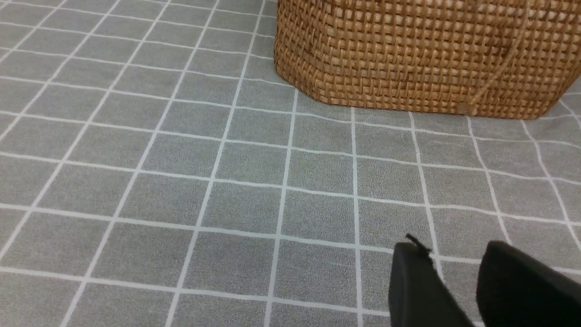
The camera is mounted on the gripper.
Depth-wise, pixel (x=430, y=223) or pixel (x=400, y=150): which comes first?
pixel (x=430, y=223)
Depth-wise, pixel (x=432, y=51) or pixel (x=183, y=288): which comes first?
pixel (x=183, y=288)
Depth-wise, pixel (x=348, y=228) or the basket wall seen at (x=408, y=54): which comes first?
pixel (x=348, y=228)
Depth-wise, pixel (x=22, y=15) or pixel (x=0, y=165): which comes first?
pixel (x=0, y=165)
